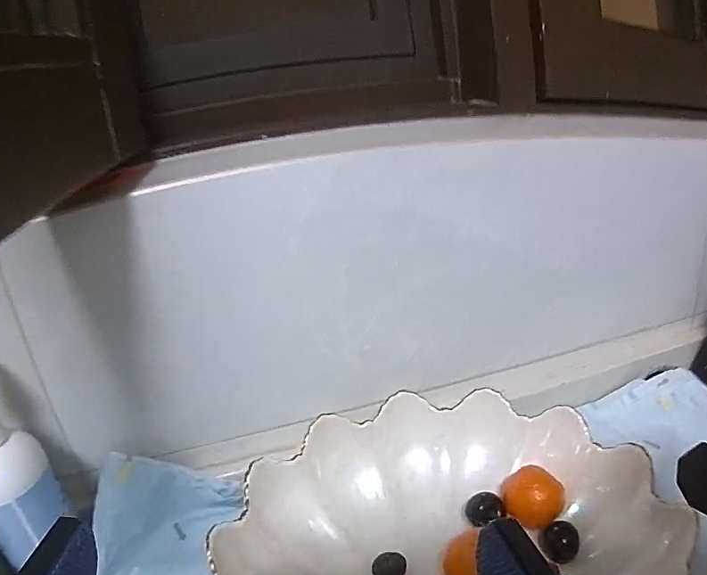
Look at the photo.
nearer to lens (pixel (506, 288) / pixel (226, 252)): pixel (226, 252)
nearer to lens (pixel (175, 110) / pixel (527, 477)): pixel (527, 477)
nearer to lens (pixel (587, 328) / pixel (295, 390)): pixel (295, 390)
